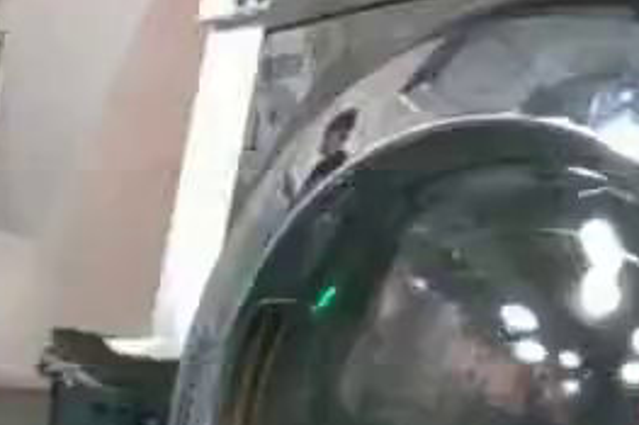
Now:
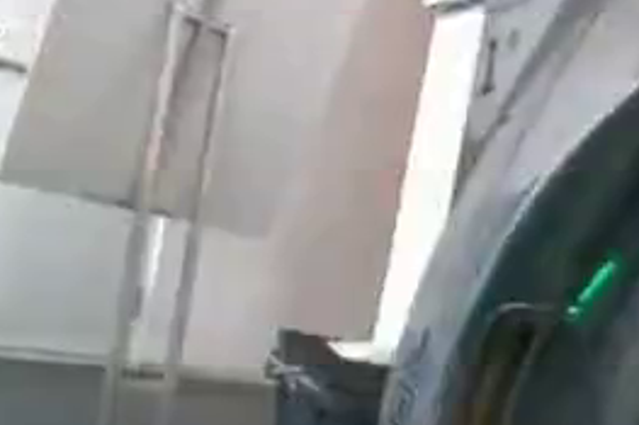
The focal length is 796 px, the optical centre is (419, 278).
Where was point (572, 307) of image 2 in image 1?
[314, 306]
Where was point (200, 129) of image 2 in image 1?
out of view
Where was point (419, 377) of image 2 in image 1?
[201, 350]
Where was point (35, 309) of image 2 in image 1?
out of view
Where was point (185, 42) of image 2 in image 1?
out of view
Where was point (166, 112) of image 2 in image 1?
out of view
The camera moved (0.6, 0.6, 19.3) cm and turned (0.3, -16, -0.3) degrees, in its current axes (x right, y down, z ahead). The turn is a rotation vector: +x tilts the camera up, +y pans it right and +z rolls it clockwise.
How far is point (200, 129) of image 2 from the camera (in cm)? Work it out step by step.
In image 1: out of view, so can't triangulate
Estimated depth: about 151.0 cm
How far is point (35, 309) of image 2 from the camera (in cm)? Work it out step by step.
In image 1: out of view, so can't triangulate
Estimated depth: about 302.4 cm
